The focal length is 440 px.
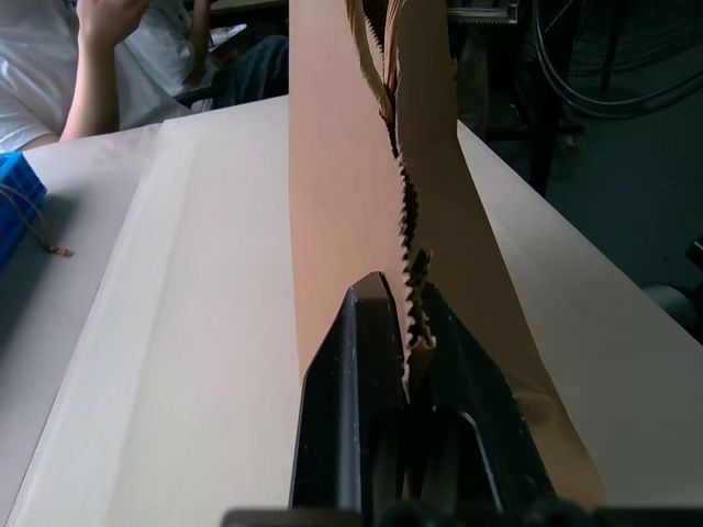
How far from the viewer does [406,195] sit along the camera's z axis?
0.248ft

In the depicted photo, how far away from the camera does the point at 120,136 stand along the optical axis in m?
0.59

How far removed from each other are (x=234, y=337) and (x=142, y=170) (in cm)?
29.9

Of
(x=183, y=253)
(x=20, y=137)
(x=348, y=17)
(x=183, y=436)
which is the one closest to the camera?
(x=348, y=17)

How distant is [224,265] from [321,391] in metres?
0.27

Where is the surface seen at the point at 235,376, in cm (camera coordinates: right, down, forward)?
(-6.3, 6.2, 24.0)

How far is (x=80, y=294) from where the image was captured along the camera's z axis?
0.31 meters

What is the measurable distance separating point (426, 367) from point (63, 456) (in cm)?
22.8

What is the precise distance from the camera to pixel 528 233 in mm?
298

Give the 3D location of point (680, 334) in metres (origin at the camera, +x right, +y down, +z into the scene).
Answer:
(0.167, 0.036, 0.217)

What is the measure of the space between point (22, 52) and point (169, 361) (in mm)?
763

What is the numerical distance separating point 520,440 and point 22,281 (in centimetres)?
39.3

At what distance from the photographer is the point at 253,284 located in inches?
11.77

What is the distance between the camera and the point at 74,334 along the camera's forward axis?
0.927 feet

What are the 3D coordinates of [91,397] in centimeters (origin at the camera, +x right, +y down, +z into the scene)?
(-14.4, 7.5, 24.0)

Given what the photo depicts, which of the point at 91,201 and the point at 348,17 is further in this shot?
the point at 91,201

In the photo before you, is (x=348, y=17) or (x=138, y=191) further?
(x=138, y=191)

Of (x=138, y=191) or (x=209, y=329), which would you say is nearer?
(x=209, y=329)

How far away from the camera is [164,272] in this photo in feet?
1.06

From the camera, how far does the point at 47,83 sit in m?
0.71

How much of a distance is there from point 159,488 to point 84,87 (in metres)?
0.75

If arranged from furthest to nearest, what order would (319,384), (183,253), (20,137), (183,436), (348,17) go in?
(20,137)
(183,253)
(183,436)
(348,17)
(319,384)

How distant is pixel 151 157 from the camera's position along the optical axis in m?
0.50
